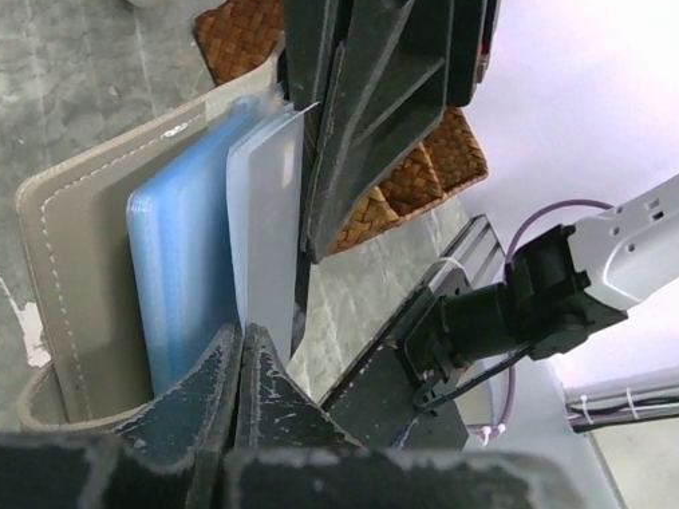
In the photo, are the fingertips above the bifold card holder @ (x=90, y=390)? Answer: yes
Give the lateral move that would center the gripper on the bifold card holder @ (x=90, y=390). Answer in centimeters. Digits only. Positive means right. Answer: -3.5
